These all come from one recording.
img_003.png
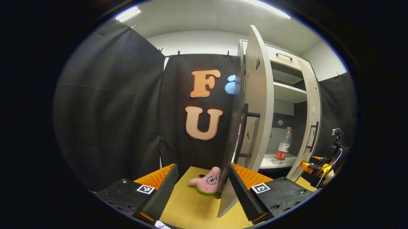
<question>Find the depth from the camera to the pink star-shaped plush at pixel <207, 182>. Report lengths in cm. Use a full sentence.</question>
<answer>Measured from the camera, the pink star-shaped plush at pixel <207, 182> is 44.9 cm away.</answer>
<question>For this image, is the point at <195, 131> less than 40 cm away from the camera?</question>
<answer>Nope</answer>
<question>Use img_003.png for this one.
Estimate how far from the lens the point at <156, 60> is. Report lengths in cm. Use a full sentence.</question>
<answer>From where the picture was taken, the point at <156, 60> is about 76.1 cm away.</answer>
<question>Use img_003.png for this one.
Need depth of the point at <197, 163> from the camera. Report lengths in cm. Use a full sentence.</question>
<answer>Seen from the camera, the point at <197, 163> lies at a depth of 80.3 cm.</answer>
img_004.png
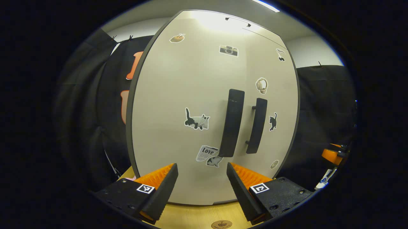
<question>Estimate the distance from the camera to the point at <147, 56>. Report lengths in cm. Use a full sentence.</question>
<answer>Looking through the camera, the point at <147, 56> is about 17.6 cm away.</answer>
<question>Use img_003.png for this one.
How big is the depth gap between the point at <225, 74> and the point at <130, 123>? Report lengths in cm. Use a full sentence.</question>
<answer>Seen from the camera, the point at <225, 74> lies further off than the point at <130, 123> by about 28.2 cm.</answer>
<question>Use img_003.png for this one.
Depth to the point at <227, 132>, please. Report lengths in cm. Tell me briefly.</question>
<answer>The depth of the point at <227, 132> is 76.7 cm.</answer>
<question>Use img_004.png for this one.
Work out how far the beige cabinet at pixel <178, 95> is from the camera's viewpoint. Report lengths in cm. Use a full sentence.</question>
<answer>Along the camera's viewing axis, the beige cabinet at pixel <178, 95> is 19.5 cm out.</answer>
